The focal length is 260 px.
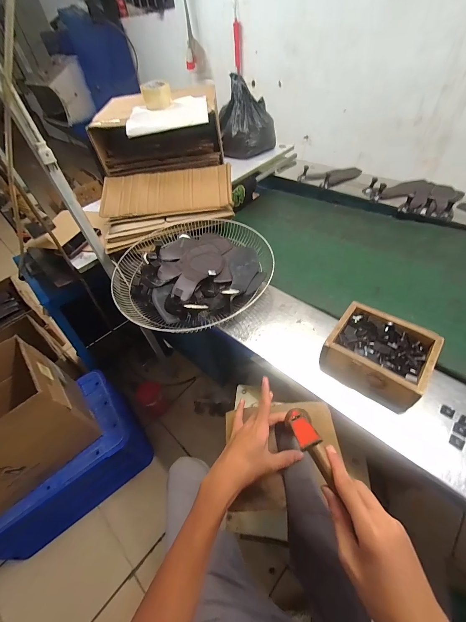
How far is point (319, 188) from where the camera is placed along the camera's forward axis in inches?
43.01

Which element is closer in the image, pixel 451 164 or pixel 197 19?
pixel 451 164

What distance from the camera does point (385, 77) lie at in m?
1.394

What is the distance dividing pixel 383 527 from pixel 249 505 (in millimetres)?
197

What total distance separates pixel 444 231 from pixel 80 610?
5.825 feet

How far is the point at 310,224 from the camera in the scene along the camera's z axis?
992mm

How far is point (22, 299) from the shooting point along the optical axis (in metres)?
1.546

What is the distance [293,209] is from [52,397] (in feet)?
3.508

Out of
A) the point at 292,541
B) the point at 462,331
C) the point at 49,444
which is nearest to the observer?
the point at 292,541

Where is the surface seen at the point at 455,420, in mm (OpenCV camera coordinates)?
(393, 194, 465)

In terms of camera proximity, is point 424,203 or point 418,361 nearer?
point 418,361

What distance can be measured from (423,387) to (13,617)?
1.477 meters

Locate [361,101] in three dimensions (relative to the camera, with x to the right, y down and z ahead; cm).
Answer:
(75.1, -122.4, 153.9)

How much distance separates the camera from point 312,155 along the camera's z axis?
1919 millimetres

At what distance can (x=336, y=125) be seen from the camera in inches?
67.22

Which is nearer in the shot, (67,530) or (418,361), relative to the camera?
(418,361)

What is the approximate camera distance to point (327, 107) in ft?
5.493

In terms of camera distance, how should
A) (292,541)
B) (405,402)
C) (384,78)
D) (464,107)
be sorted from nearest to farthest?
(292,541) → (405,402) → (464,107) → (384,78)

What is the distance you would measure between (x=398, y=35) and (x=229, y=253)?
4.862ft

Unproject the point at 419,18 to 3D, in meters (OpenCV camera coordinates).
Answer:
(0.836, -1.310, 1.176)

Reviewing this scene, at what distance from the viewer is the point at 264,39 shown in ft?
5.362

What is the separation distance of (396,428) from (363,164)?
1.767 metres

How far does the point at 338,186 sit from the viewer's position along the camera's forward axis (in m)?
1.066
